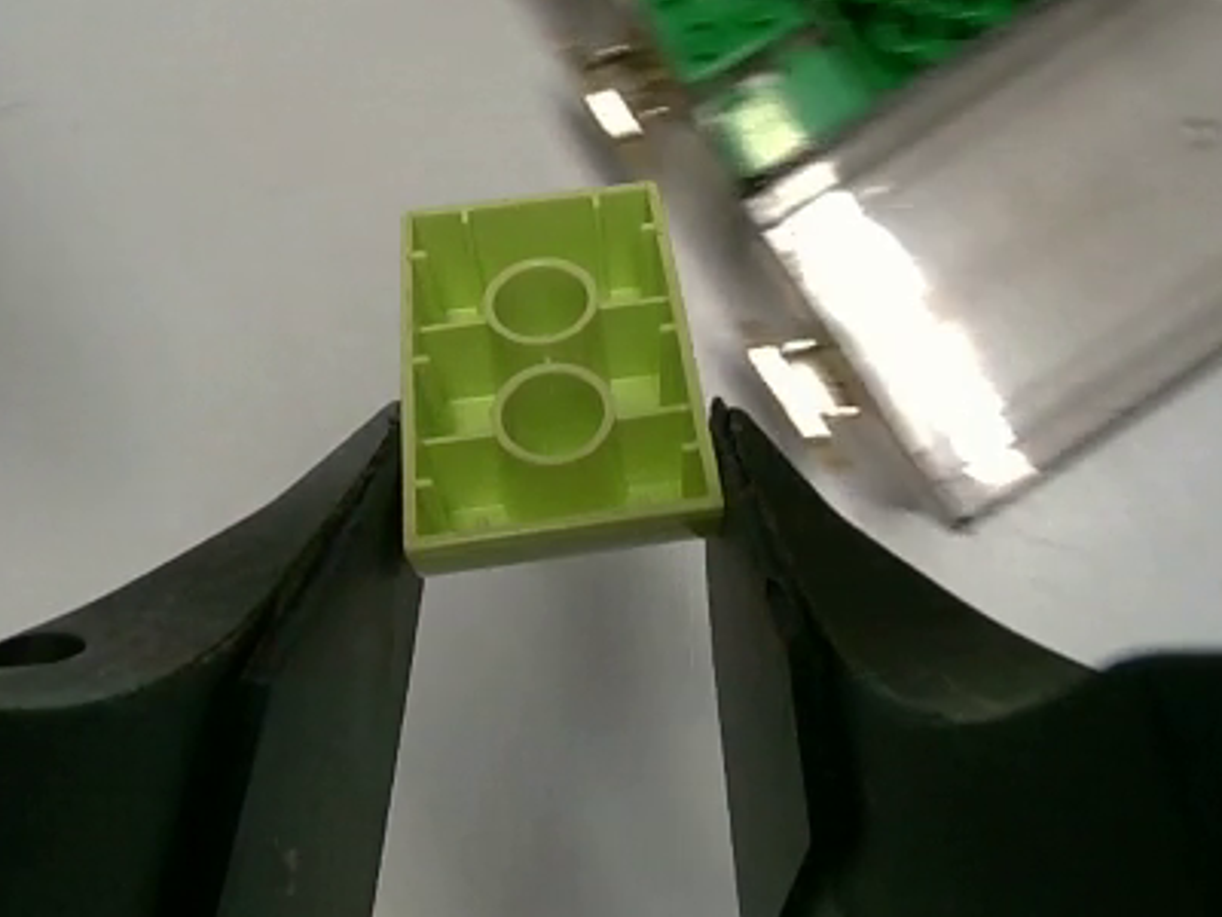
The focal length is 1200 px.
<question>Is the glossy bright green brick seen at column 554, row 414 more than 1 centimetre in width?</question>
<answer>yep</answer>
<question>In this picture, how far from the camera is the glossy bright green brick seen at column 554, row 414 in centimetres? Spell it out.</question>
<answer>thirteen centimetres</answer>
